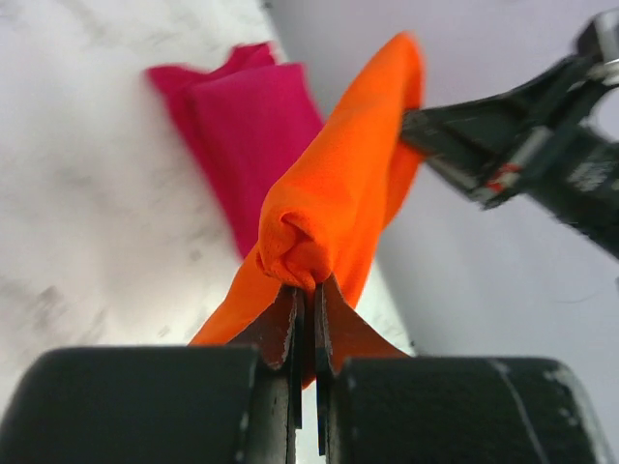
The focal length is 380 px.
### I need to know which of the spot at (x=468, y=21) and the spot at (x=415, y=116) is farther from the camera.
the spot at (x=468, y=21)

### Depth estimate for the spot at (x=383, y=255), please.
64.9cm

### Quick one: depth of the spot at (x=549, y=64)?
44.6cm

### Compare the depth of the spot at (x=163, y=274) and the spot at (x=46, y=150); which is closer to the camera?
the spot at (x=46, y=150)

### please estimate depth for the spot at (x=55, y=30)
32.9cm

